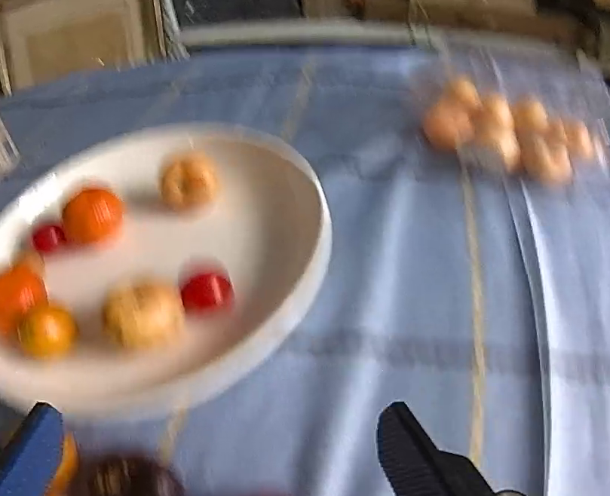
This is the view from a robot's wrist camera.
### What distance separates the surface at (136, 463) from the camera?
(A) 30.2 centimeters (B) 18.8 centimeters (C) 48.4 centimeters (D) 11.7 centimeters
(B)

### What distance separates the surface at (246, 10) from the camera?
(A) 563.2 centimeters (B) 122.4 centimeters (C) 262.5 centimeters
(B)

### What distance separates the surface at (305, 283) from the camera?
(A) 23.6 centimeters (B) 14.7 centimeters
(A)

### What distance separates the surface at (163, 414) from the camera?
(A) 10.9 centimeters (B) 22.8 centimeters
(B)

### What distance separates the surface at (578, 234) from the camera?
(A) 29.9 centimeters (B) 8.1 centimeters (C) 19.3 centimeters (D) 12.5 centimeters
(A)

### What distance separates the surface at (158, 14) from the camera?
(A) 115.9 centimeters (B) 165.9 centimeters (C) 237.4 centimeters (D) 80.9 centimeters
(A)

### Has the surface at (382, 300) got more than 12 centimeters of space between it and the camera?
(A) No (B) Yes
(B)

